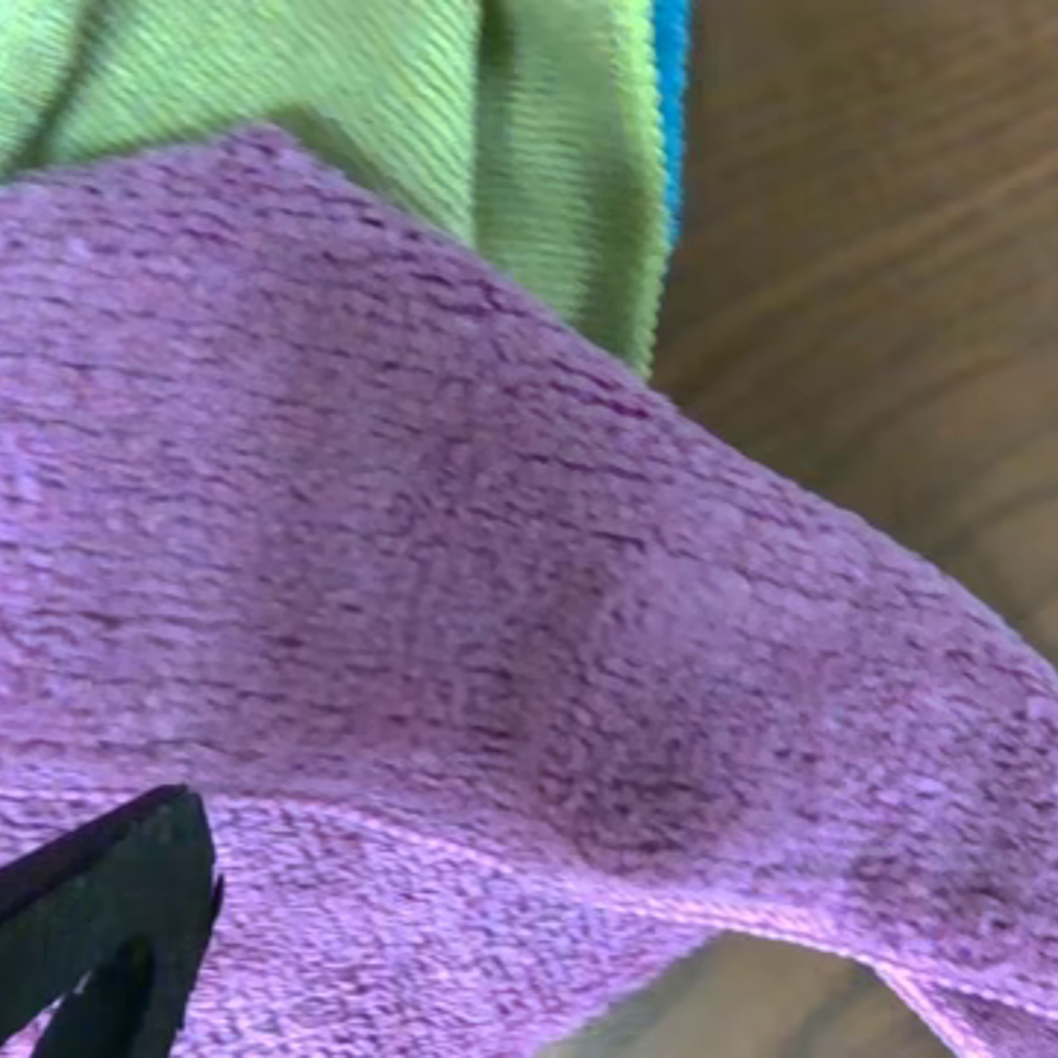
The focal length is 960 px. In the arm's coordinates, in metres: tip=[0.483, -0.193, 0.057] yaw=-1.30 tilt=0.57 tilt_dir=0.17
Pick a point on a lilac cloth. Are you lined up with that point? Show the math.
Lilac cloth: at (207, 509)
Spot straight below the gripper: (633, 828)
Error right in the image: about -0.054 m
Error up in the image: about 0.039 m
Image right, in the arm's axes = (cos(yaw), sin(yaw)) = (cos(-1.30), sin(-1.30)) = (0.267, -0.964)
Image up, in the arm's axes = (-sin(yaw), cos(yaw)) = (0.964, 0.267)
Move = error right * image right + error up * image up = -0.054 * (0.267, -0.964) + 0.039 * (0.964, 0.267) = (0.023, 0.062) m
Target = tip + move = (0.483, -0.193) + (0.023, 0.062) = (0.506, -0.131) m
Length of the move = sqrt(0.023^2 + 0.062^2) = 0.066 m
Lined up (within 0.02 m)? 0.066 >= 0.02, so no
